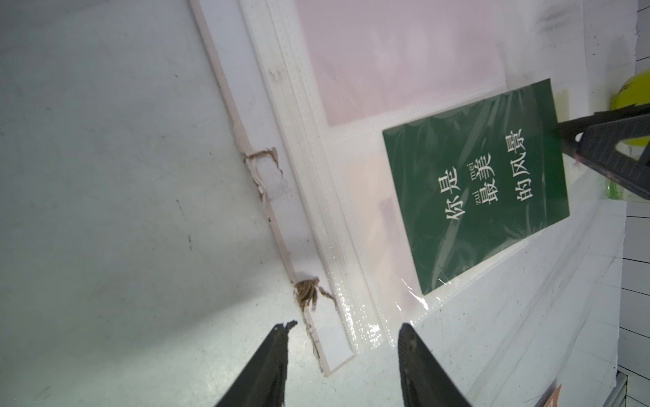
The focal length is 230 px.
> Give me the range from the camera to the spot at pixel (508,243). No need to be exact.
Approximately 17 cm
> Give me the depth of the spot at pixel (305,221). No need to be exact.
Approximately 12 cm
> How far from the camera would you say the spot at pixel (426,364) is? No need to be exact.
Approximately 7 cm
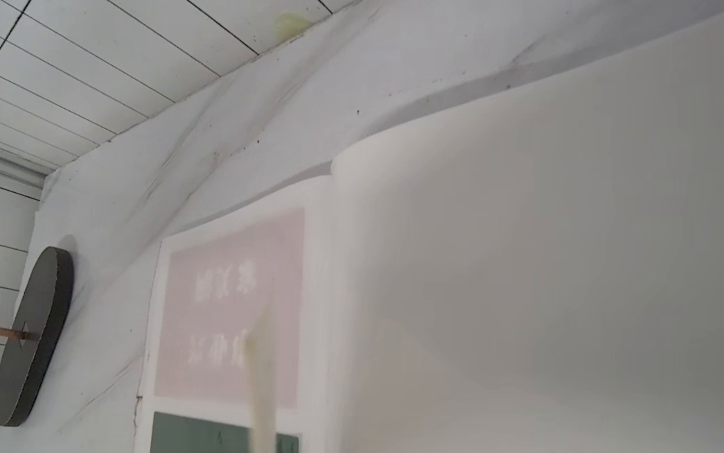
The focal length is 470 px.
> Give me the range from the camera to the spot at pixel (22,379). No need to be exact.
Approximately 46 cm
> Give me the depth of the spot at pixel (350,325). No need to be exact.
Approximately 22 cm
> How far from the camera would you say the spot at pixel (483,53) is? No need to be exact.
Approximately 24 cm
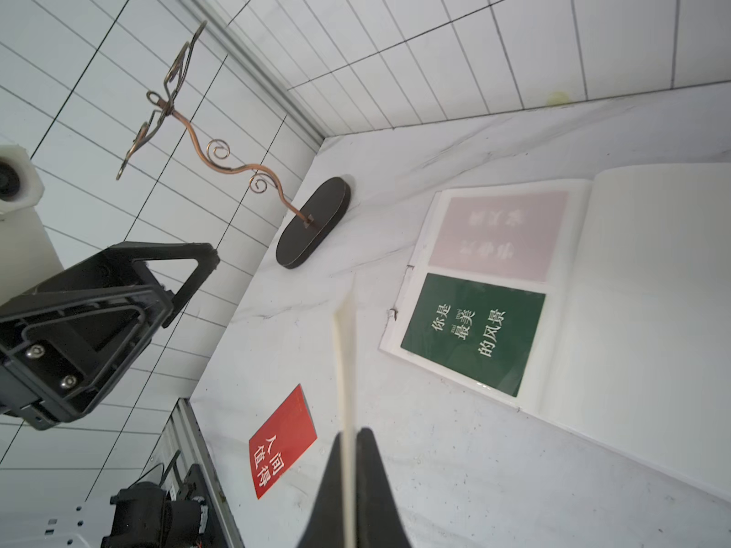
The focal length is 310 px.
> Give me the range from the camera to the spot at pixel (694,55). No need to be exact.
Approximately 31 cm
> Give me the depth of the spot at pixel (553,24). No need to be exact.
Approximately 35 cm
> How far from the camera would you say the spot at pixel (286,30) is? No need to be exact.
Approximately 56 cm
